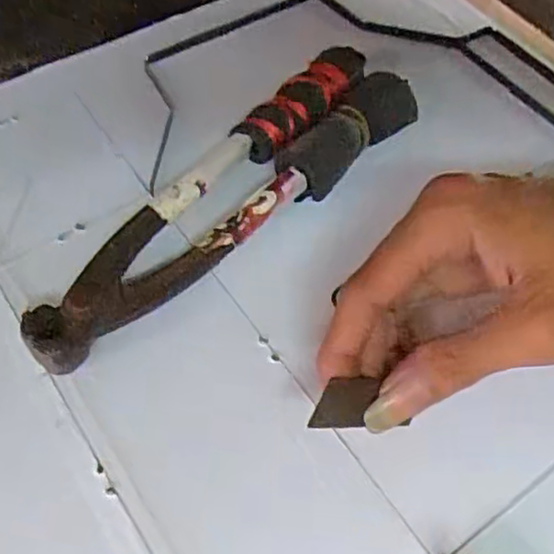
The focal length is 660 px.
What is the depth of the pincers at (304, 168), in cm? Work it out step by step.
Endpoints: (44, 368), (392, 72)
Actual size: about 20.8 cm
Apparent size = sqrt((392 - 44)^2 + (368 - 72)^2) = 457 px
Depth = focal length * actual size / apparent size = 660 * 20.8 / 457 = 30.0 cm
